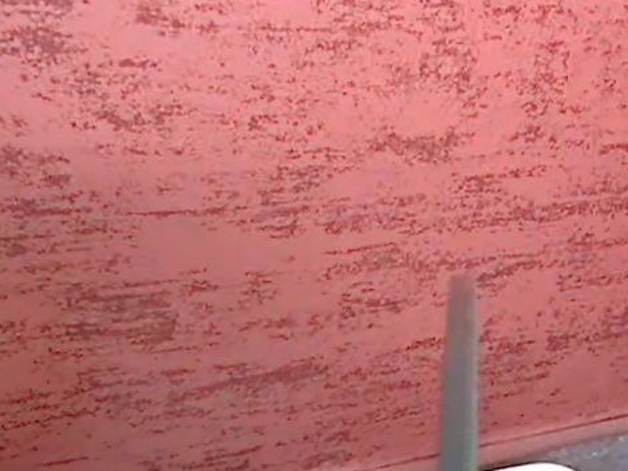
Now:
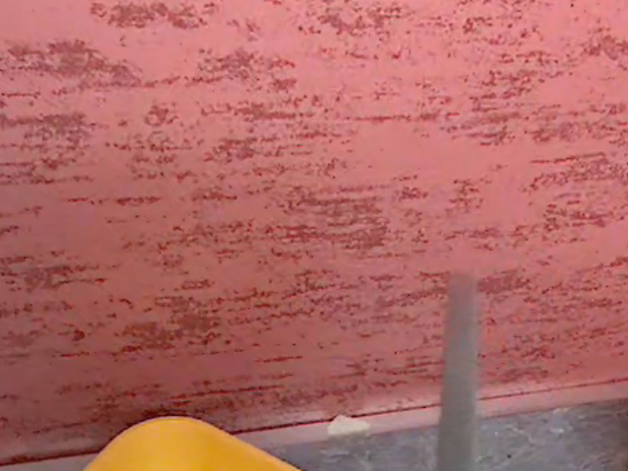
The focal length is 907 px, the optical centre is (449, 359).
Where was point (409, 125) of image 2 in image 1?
[195, 219]
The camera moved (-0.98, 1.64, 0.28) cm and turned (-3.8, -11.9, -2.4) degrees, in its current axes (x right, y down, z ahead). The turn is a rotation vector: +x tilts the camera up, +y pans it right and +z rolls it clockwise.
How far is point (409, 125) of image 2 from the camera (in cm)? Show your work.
Same point in image 1: (195, 219)
Lens distortion: small, but non-square pixels can throw off triangulation
Depth by eye ≈ 59.8 cm
